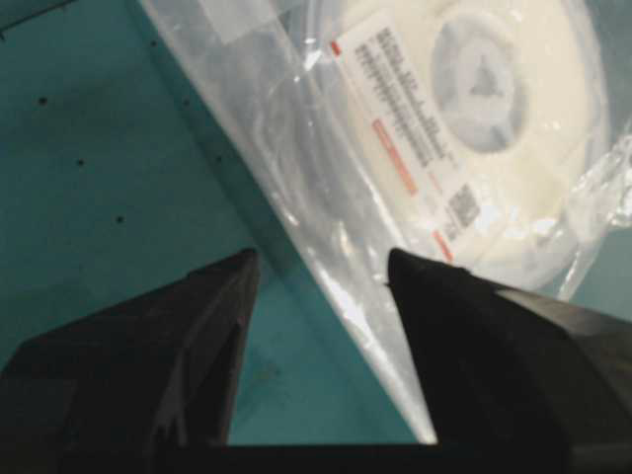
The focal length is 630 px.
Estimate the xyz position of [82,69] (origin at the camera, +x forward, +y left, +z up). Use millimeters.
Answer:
(169, 60, 44)

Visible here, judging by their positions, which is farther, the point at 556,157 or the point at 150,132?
the point at 556,157

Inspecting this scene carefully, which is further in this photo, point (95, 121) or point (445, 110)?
point (445, 110)

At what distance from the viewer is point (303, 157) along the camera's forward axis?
0.203 metres

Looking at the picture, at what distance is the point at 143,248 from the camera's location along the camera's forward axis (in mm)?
176

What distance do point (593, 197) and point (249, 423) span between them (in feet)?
0.629

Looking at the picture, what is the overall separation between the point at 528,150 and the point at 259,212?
0.130 metres

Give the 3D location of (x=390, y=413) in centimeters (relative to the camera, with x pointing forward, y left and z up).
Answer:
(22.2, -3.0, -6.4)

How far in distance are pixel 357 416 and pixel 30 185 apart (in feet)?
0.419

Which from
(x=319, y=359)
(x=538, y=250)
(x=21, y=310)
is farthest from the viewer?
(x=538, y=250)

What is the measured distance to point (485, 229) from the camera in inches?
9.69

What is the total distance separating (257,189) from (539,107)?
14.2cm

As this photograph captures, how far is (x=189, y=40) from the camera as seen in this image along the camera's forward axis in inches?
7.26

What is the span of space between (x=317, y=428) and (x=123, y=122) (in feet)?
0.373

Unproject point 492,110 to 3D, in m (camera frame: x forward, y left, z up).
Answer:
(0.251, -0.075, 0.049)

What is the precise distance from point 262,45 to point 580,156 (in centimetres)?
16.4

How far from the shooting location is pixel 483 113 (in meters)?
0.248

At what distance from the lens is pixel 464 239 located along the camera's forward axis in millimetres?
240

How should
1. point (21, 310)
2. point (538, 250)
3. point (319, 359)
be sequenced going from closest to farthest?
point (21, 310) < point (319, 359) < point (538, 250)

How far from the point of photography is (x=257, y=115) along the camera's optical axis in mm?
194

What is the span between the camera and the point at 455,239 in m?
0.238

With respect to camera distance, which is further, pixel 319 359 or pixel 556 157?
pixel 556 157

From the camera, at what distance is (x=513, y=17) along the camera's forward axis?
0.261 m
